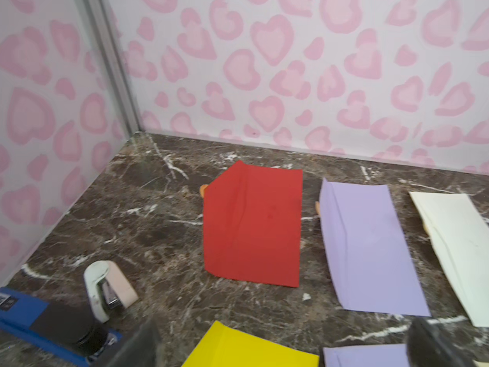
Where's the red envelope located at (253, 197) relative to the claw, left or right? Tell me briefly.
Left.
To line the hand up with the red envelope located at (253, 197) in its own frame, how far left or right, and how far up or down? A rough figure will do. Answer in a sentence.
It's 2 inches left and 5 inches down in the gripper's frame.
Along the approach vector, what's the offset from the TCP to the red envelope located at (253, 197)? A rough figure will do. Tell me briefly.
Around 13 inches forward.
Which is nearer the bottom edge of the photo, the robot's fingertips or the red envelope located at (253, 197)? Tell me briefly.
The robot's fingertips are nearer the bottom of the photo than the red envelope located at (253, 197).
